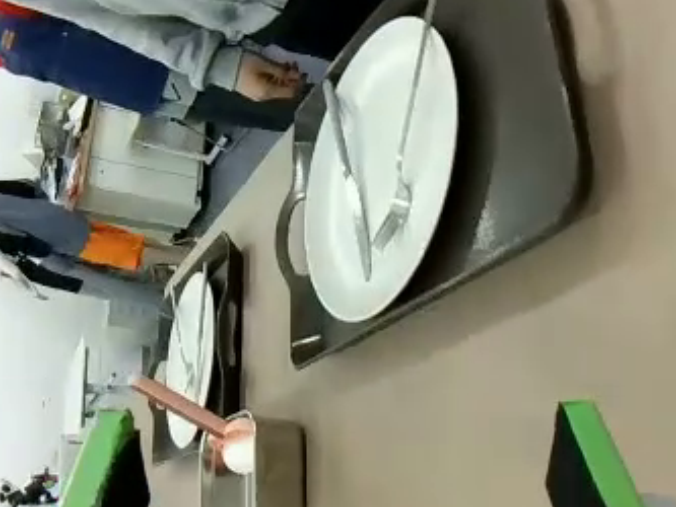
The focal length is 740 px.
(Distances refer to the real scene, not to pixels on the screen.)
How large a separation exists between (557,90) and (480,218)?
0.336ft

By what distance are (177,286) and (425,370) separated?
78.1cm

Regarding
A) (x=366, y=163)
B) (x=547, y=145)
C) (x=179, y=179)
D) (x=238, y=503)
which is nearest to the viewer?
(x=547, y=145)

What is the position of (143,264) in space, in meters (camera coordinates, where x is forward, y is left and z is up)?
(4.500, 1.219, -0.074)

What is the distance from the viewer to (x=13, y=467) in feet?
16.759

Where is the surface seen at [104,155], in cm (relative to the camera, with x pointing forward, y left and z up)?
(456.3, 150.8, 62.7)

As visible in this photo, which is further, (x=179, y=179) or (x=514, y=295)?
(x=179, y=179)

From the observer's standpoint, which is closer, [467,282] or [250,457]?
[467,282]

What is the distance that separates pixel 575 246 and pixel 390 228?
0.650 feet

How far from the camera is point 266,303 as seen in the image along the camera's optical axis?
86.2 centimetres

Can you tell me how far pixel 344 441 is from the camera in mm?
625

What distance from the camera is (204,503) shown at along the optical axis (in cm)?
79.2

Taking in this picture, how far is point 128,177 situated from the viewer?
461.8 cm

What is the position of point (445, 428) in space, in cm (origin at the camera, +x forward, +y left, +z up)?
(49.4, -7.3, -12.1)

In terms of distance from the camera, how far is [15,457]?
5.136m

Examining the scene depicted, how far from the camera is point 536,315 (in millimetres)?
427

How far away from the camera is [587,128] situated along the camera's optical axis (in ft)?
1.340

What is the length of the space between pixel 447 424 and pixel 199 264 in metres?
0.673

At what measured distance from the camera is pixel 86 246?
4.191 meters

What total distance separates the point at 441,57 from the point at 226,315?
52.5 centimetres

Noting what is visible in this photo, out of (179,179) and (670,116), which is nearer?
(670,116)

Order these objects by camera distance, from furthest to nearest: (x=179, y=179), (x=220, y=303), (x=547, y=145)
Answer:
(x=179, y=179) > (x=220, y=303) > (x=547, y=145)

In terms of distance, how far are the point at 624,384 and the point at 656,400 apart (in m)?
0.025
